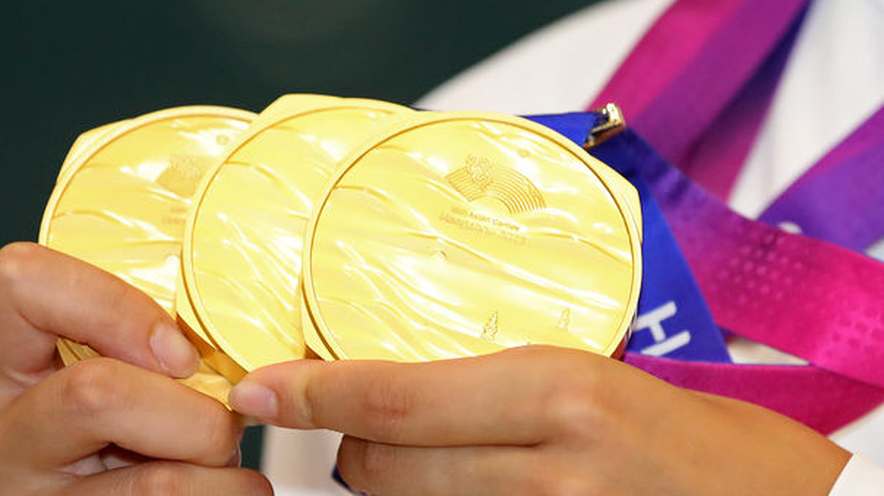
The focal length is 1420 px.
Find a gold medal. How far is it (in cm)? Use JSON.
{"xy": [472, 245], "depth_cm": 31.1}
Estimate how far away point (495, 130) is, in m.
0.323
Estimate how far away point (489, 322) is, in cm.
30.5
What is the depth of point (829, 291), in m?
0.390
